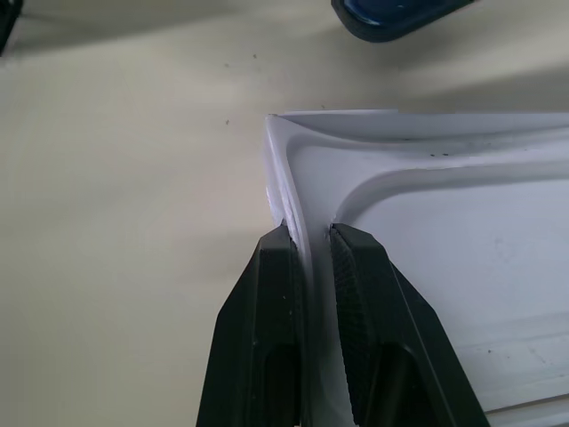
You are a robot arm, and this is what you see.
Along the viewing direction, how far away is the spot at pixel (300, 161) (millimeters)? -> 108
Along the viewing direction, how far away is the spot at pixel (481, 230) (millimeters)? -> 111
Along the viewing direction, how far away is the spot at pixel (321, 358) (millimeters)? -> 82
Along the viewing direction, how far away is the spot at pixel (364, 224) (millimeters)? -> 107
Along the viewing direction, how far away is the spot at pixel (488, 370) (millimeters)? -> 90
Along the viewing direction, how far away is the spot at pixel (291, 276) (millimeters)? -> 70
